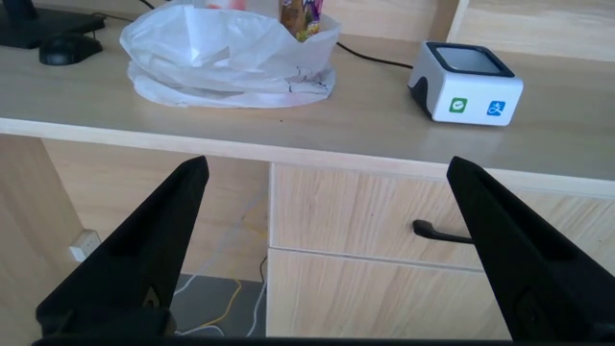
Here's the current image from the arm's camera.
Exceeds 0.07 meters in width: the white barcode scanner? Reply YES or NO. YES
the depth at the white barcode scanner? 0.346 meters
How far would I have to move to get from the white shopping bag to the white barcode scanner in a straight line? 0.256 meters
